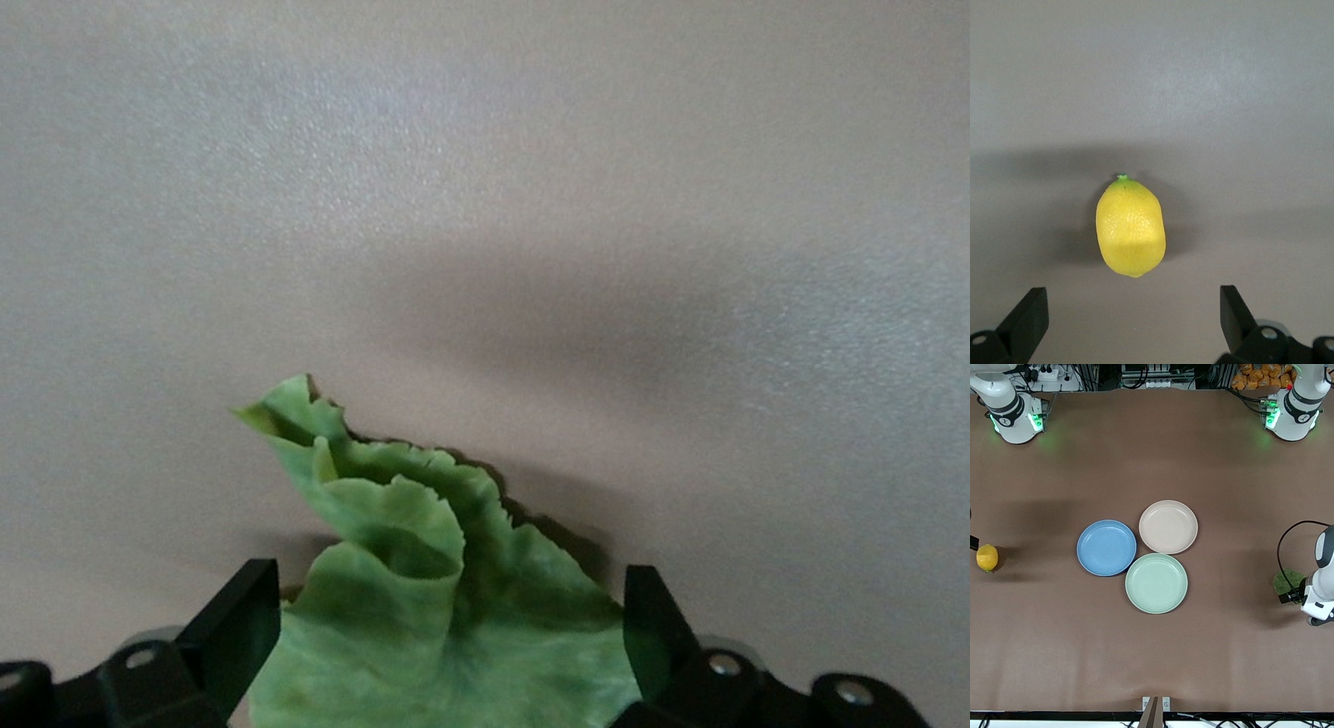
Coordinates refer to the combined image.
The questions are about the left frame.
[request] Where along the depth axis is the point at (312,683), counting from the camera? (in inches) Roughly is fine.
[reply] 6 in
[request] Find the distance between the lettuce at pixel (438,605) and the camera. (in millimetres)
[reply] 141 mm
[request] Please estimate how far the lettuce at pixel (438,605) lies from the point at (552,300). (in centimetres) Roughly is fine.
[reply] 8 cm
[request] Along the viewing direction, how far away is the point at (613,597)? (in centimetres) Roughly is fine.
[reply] 16 cm
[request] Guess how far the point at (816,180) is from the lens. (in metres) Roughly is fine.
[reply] 0.13 m
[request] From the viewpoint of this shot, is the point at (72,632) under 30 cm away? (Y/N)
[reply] Y
